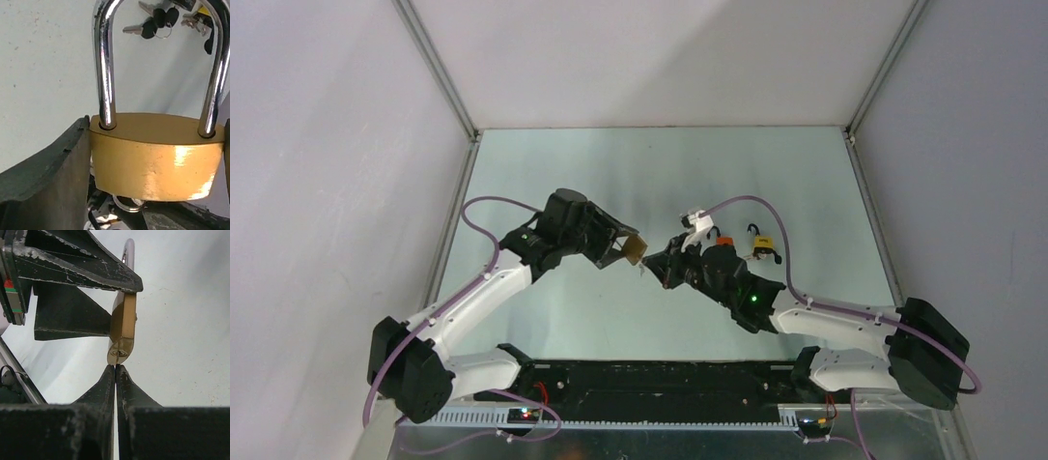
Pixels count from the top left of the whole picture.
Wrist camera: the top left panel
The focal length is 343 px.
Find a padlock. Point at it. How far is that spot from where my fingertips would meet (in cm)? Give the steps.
Where the fingertips would meet: pixel (162, 129), depth ≈ 14.9 cm
Padlock: pixel (156, 168), depth ≈ 13.2 cm
Ahead = object depth - fingertip depth = 13.2 - 14.9 = -1.7 cm
Right of the fingertips ≈ -0.2 cm
Down from the fingertips ≈ 1.3 cm
Distance = √(ahead² + right² + down²) = √((-1.7)² + (-0.2)² + 1.3²) = 2.1 cm
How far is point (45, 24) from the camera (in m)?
0.29
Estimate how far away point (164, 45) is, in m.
0.46
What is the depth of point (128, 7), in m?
0.36
